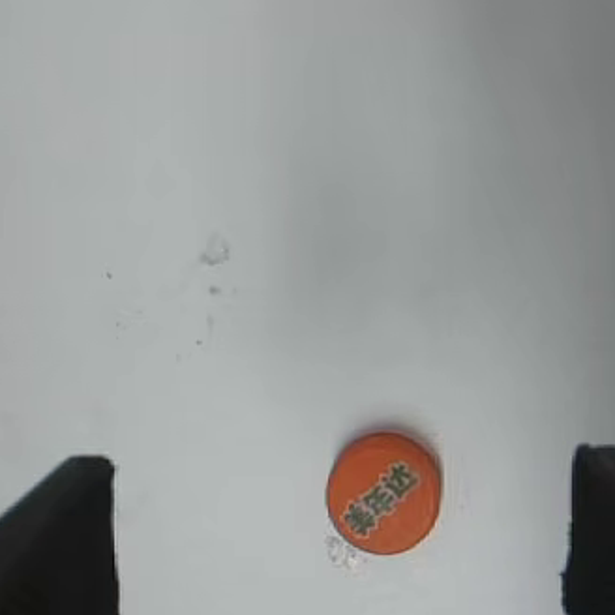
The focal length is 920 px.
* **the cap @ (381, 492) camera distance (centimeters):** 22.6
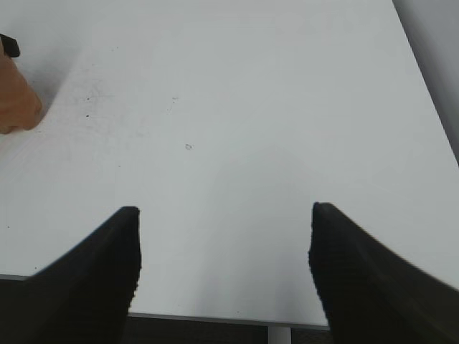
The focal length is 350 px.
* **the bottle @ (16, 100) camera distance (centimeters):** 38.5
